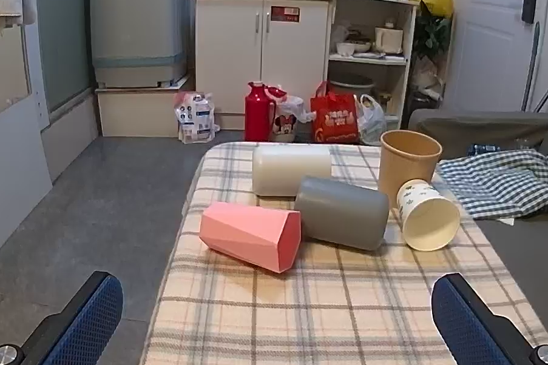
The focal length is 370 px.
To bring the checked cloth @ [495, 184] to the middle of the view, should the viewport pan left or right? right
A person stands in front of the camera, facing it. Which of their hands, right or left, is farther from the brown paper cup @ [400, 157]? right
